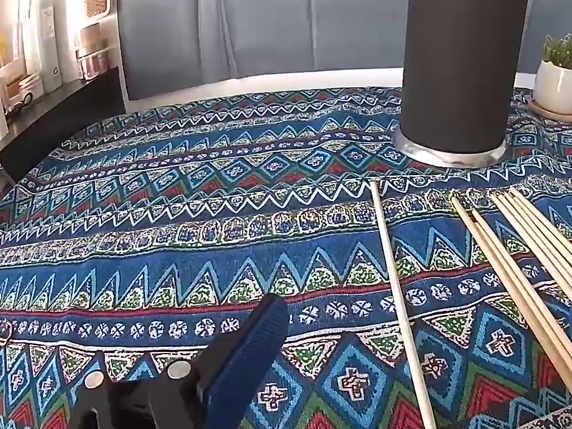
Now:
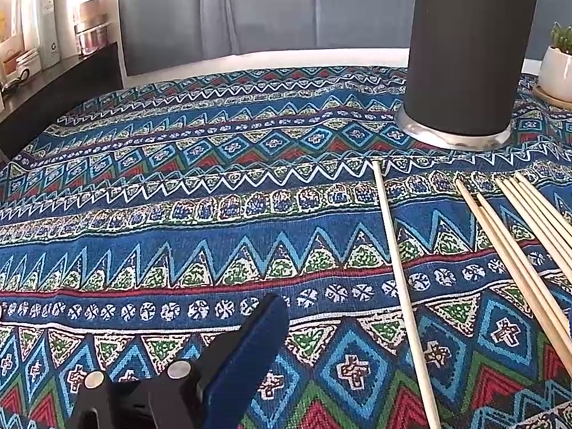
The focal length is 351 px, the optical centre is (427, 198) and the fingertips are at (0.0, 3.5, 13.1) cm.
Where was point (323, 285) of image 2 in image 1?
[323, 303]
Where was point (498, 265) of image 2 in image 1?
[492, 279]
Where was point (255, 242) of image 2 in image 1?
[259, 263]
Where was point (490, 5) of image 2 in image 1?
[477, 26]
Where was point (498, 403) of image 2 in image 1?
[493, 410]
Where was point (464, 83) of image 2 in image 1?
[456, 102]
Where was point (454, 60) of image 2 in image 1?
[445, 81]
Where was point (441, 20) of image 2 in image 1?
[430, 42]
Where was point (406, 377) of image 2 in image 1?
[404, 388]
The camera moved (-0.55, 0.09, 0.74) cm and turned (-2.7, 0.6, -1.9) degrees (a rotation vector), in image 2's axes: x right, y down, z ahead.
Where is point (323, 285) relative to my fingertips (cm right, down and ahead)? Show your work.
Match in image 1: (323, 303)
Lens distortion: small
With the camera's turn undone = (323, 303) rotated by (2.7, -0.6, 1.9) degrees = (317, 282)
Disparity in x = 317 − 323 = -6 px, too small to triangulate
Depth ≈ 16.6 cm
Right of the camera ≈ -5.2 cm
Down from the camera ≈ 4.4 cm
Offset = (right, down, depth) − fingertips = (-5.2, 4.4, 16.6) − (0.0, 3.5, 13.1) = (-5.2, 0.9, 3.5) cm
Between the fingers? no
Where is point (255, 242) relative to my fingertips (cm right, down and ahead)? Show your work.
Match in image 1: (259, 263)
Lens distortion: too large to triangulate
Depth ≈ 18.4 cm
Right of the camera ≈ -9.9 cm
Down from the camera ≈ 2.6 cm
Offset = (right, down, depth) − fingertips = (-9.9, 2.6, 18.4) − (0.0, 3.5, 13.1) = (-9.9, -0.9, 5.3) cm
Between the fingers? no
